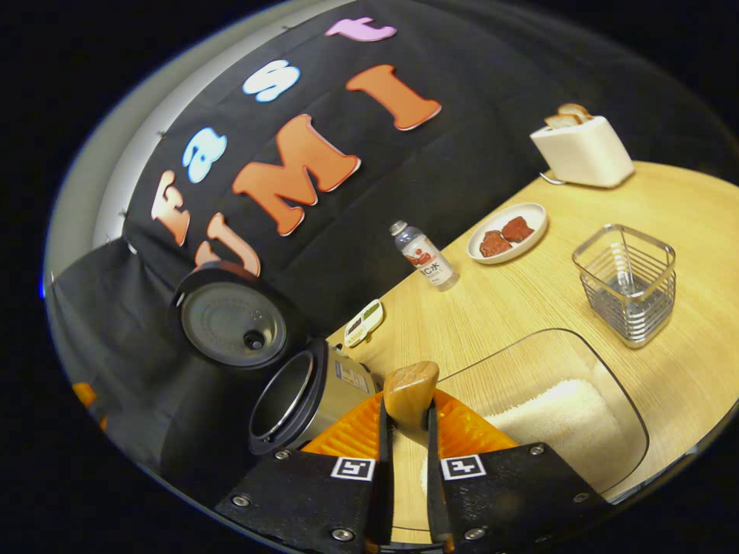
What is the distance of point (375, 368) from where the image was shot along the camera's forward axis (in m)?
0.474

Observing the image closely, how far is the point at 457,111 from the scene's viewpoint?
1.736ft

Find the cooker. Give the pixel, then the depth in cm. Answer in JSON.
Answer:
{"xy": [307, 395], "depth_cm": 27.2}

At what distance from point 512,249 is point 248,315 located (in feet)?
1.601

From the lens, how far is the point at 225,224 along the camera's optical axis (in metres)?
0.743

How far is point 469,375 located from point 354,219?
1.899 ft

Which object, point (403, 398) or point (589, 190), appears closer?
point (403, 398)

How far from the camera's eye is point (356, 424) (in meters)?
0.094

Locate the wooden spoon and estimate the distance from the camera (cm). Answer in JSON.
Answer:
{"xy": [409, 392], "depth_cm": 10.3}

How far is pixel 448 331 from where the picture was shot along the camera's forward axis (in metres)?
0.403

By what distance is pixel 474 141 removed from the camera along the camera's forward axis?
1.863 feet

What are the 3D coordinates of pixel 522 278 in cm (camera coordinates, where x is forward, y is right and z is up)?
(35.3, 25.2, -0.3)

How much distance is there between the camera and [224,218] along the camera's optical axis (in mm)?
732

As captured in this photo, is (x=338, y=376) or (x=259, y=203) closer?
(x=338, y=376)

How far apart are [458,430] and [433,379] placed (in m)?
0.032

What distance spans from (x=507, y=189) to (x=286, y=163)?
675 millimetres

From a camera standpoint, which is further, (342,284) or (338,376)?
(342,284)

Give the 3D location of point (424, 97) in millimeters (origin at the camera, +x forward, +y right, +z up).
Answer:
(518, 129, 590)

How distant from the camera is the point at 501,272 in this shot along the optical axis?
0.413m
